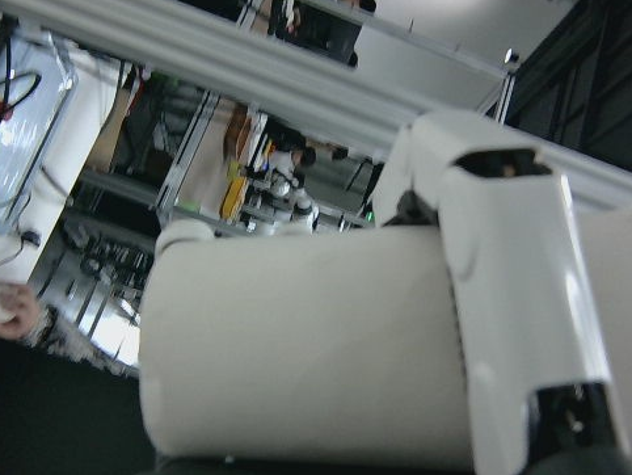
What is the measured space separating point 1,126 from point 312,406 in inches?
31.14

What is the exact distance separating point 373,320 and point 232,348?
0.093 feet

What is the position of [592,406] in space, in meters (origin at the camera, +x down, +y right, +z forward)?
(0.026, 0.042, 0.091)

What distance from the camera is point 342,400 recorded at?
0.11 metres

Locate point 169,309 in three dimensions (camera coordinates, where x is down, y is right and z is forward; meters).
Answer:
(0.015, -0.031, 0.128)

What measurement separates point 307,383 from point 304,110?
48.5cm

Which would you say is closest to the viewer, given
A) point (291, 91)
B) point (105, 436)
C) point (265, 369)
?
point (265, 369)

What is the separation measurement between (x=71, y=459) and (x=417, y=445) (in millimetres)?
657

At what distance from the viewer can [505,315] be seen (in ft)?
0.31

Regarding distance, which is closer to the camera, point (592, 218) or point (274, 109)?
point (592, 218)

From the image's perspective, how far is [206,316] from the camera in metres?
0.12

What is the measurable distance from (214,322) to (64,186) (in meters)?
1.08

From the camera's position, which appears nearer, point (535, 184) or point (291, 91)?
point (535, 184)

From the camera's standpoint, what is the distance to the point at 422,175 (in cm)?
12.2

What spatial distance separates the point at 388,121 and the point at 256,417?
0.48 m

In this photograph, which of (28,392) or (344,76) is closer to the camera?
(344,76)

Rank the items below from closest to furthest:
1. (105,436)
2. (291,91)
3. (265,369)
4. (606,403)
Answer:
(606,403)
(265,369)
(291,91)
(105,436)

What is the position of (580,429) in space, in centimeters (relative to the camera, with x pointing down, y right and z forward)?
(2.9, 4.0, 9.1)

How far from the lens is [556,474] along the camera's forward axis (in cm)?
8.7

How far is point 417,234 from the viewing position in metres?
0.13

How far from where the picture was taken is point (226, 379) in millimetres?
120

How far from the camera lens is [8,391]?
0.69m

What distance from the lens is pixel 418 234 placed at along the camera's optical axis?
0.419ft
